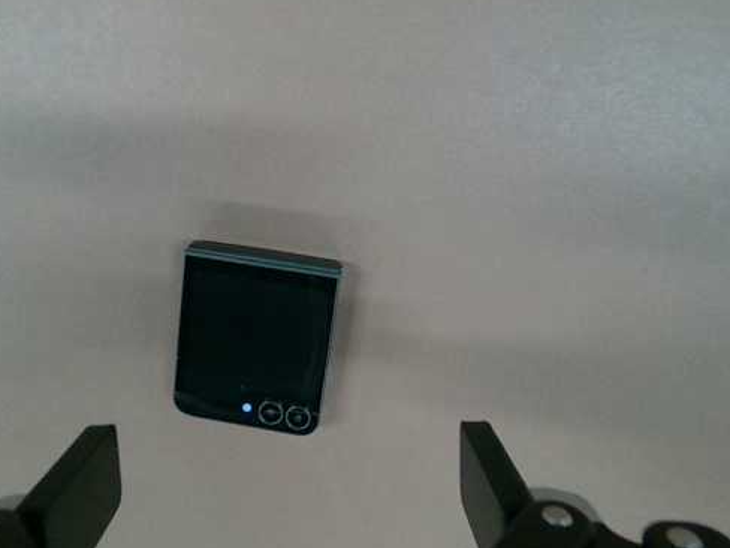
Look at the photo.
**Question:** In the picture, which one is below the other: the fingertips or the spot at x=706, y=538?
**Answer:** The spot at x=706, y=538

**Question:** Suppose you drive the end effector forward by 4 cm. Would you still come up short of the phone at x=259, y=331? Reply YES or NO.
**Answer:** YES

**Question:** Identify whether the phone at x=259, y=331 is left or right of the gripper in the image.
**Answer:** Left

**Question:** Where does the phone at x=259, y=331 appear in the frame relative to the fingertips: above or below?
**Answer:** Above

